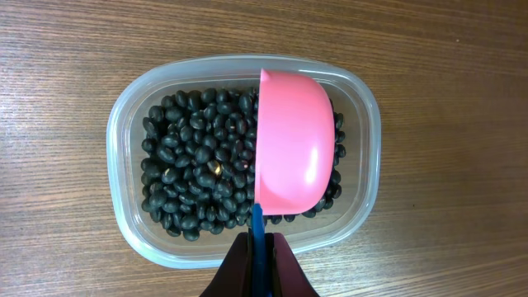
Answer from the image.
Q1. Find the gripper displacement, left-right and up-down in the camera view, that aligns it with the bowl at x=219, y=71. [cm] No need to be exact.
A1. left by 2 centimeters / up by 5 centimeters

Q2. how far forward along the gripper's axis is the pink scoop relative to the finger tips
[cm] No need to be exact.
A2. 4 centimeters

Q3. Should the hand be moved left or right to match up with the pink scoop?
A3. right

Q4. How far in front of the tool tip does the bowl at x=219, y=71 sit along the approach axis, ignoring sideways offset? [cm] No need to be exact.
A4. 7 centimeters

